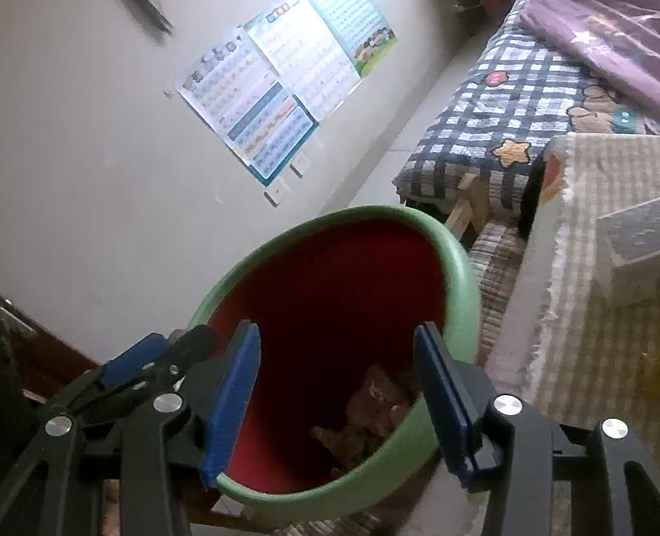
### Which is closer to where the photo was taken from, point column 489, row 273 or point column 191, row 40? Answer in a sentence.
Of point column 489, row 273 and point column 191, row 40, the lower depth value goes to point column 489, row 273.

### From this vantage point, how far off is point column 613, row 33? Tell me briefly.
Point column 613, row 33 sits 68.7 centimeters from the camera.

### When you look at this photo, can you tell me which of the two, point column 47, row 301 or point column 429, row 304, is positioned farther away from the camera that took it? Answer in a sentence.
In this photo, of point column 47, row 301 and point column 429, row 304, the more distant one is point column 47, row 301.

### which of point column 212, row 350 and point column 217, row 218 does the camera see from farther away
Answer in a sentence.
From the camera's viewpoint, the farther of point column 212, row 350 and point column 217, row 218 is point column 217, row 218.

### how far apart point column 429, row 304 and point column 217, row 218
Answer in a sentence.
Point column 429, row 304 and point column 217, row 218 sit about 122.6 centimeters from each other.

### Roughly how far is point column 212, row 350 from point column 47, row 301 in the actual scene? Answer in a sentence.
A string stretched from point column 212, row 350 to point column 47, row 301 would measure 120.6 centimeters.

